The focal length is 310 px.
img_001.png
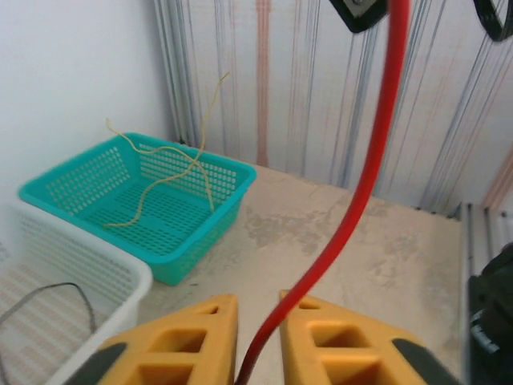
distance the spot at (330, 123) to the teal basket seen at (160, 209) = 418 mm
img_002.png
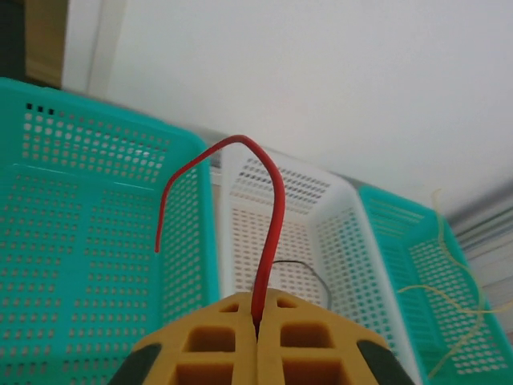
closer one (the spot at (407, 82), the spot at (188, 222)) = the spot at (188, 222)
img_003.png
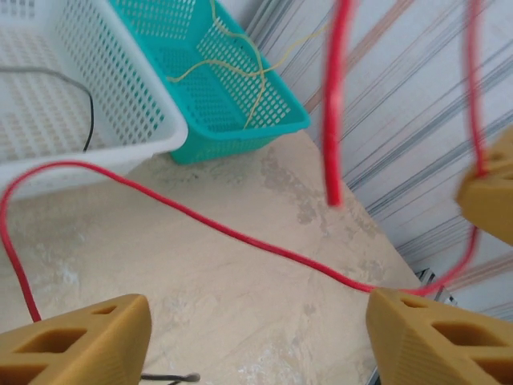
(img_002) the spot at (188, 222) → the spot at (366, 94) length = 370 mm
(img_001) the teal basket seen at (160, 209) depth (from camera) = 645 mm
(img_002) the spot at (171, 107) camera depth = 535 mm
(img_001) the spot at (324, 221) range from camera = 616 mm
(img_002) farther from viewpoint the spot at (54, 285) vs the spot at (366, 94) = the spot at (366, 94)
